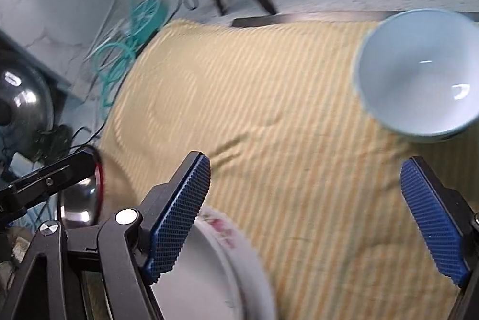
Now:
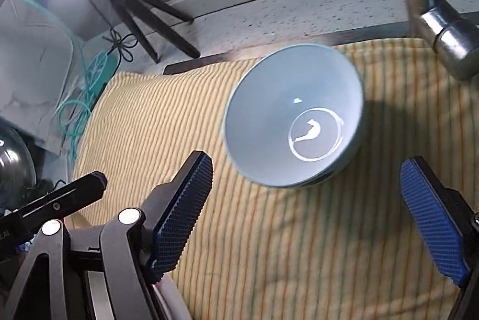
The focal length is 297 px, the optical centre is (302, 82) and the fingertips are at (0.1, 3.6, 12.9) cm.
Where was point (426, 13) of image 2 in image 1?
out of view
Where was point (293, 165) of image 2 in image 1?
[417, 121]
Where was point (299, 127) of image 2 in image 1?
[422, 87]
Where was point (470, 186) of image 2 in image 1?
out of view
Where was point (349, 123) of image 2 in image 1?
[477, 89]
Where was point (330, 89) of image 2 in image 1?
[459, 55]
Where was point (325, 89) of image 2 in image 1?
[454, 55]
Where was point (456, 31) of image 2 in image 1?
out of view
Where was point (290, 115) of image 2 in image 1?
[414, 75]
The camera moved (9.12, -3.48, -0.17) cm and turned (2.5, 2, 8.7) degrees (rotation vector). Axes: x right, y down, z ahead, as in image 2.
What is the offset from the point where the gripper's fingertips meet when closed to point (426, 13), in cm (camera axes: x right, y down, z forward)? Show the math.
In image 1: out of view, so can't triangulate
Depth ≈ 21.7 cm
Right of the camera ≈ 9.8 cm
Down from the camera ≈ -5.5 cm
Offset = (right, down, depth) - fingertips = (9.8, -5.5, 21.7) - (0.1, 3.6, 12.9) = (9.7, -9.1, 8.8) cm
If I closed now, would that point be between the fingertips? no
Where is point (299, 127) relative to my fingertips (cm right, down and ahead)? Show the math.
In image 1: (422, 87)
Lens distortion: small
Without the rotation = (422, 87) rotated by (-2.5, -2, -8.7) degrees = (411, 83)
Disparity in x = 411 - 299 = 112 px
Pixels from centre = 411 - 302 = 109 px
Depth = (focal length * move right - pixels from centre * move ahead) / disparity = (297 * 9.12 - 109 * (-0.17)) / 112 = (2708.64 - (-18.53)) / 112 = 2727.17 / 112 = 24.3 cm
Right of the camera = (x - centre x) * depth / focal length = (299 - 302) * 24.3 / 297 = -0.2 cm
Down from the camera = (y - centre y) * depth / focal length = (127 - 82) * 24.3 / 297 = 3.7 cm
Offset = (right, down, depth) - fingertips = (-0.2, 3.7, 24.3) - (0.1, 3.6, 12.9) = (-0.3, 0.1, 11.4) cm
If I closed now, would that point be between the fingertips? no
